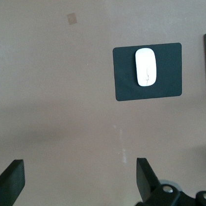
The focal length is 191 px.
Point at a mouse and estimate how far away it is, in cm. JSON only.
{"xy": [146, 66], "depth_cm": 56.3}
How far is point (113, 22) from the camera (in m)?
0.55
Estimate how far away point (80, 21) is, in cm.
54.6
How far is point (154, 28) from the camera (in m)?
0.55
